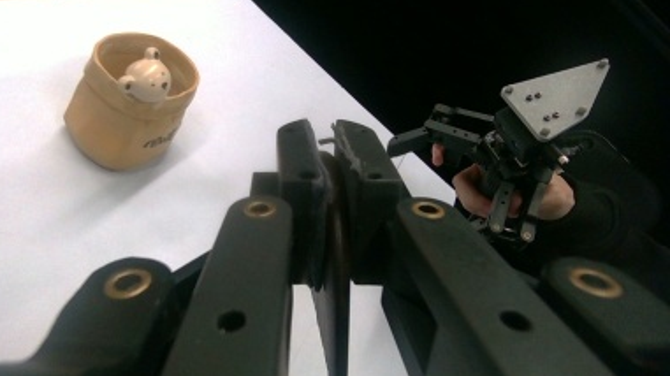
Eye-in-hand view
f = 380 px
[request] Guess the length of the tan cup at x=122, y=129. Give it in centimeters. Format: JSON
[reply] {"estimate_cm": 10.7}
[request] What's the z-distance of the tan cup at x=122, y=129 from the camera? Give it in centimeters. Format: JSON
[reply] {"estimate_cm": 26.7}
